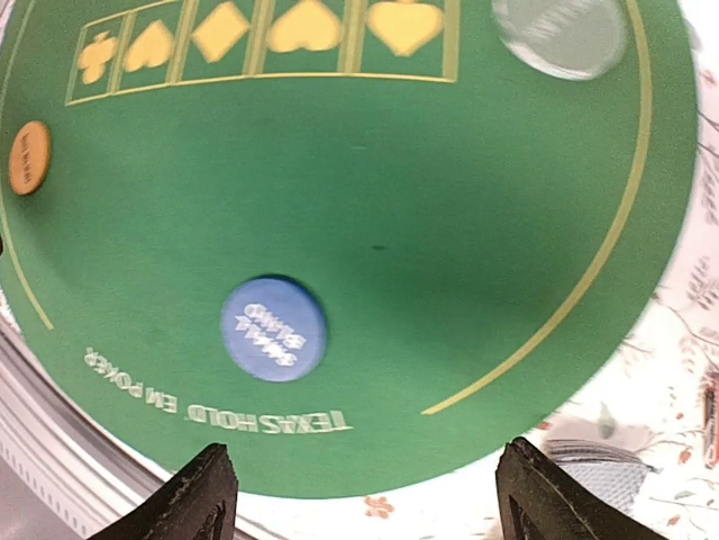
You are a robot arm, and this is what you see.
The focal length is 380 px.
Question: What depth would a depth sensor at the camera report for the spot at (81, 402)?
A) 195 mm B) 113 mm
Answer: A

Question: Camera-to-spot at (316, 24) range?
A) 150 mm B) 390 mm C) 629 mm D) 241 mm
Answer: A

Question: Between the spot at (303, 210) and the spot at (549, 318), what's the distance?
A) 801 mm B) 115 mm C) 420 mm D) 220 mm
Answer: B

Question: How far away does the spot at (317, 421) sit from the point where this was shot?
A) 170 mm B) 69 mm C) 108 mm
Answer: A

Question: i need the depth for the spot at (303, 210)
A) 104 mm B) 160 mm
Answer: B

